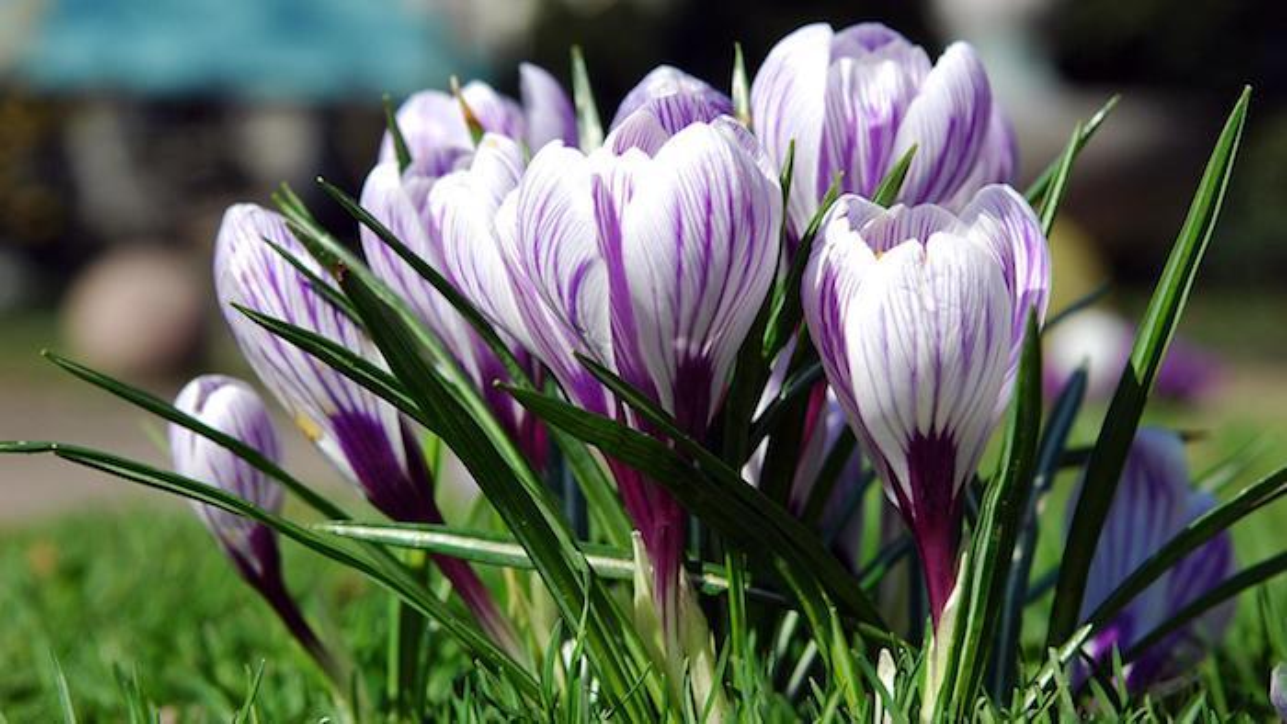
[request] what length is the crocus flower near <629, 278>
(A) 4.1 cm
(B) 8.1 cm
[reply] B
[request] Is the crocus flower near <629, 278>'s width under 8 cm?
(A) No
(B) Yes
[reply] B
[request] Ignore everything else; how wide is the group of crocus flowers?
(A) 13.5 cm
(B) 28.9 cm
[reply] A
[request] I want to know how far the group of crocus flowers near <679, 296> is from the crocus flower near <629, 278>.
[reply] 0.8 cm
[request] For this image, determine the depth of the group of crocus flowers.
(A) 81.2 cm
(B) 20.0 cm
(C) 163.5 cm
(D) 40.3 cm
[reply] D
